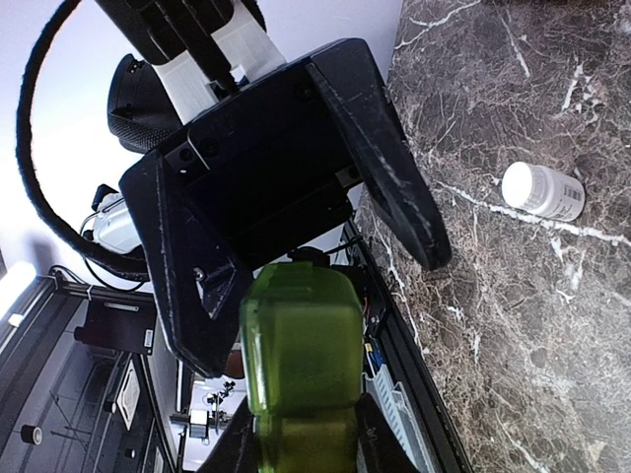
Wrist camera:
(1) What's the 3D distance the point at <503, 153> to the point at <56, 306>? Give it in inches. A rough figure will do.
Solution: 177 inches
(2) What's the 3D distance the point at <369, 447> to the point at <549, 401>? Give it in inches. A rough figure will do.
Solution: 8 inches
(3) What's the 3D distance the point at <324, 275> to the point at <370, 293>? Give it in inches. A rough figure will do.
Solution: 18 inches
